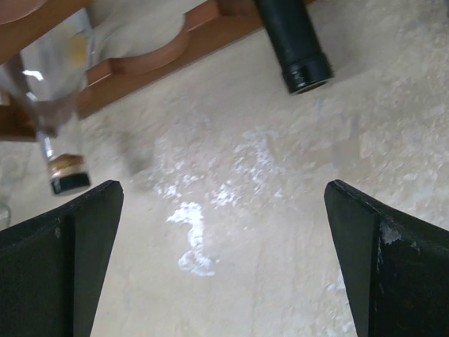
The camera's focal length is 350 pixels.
Query: In this wrist-cam shot, is the dark wine bottle at (285, 28) on the left or the right side of the fingers?
Result: Right for the dark wine bottle at (285, 28).
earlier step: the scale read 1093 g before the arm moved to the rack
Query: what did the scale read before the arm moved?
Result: it read 1093 g.
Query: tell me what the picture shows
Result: it shows a gripper's view of a pale glossy surface, with a wooden rack holding a clear bottle-like object and a dark bottle near the top.
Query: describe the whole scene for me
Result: a curved wooden rack runs across the top left, with a clear bottle-like object and a dark bottle neck sticking out past it. below is a pale, shiny surface with bright reflections. two black gripper fingers come in from the lower left and lower right.
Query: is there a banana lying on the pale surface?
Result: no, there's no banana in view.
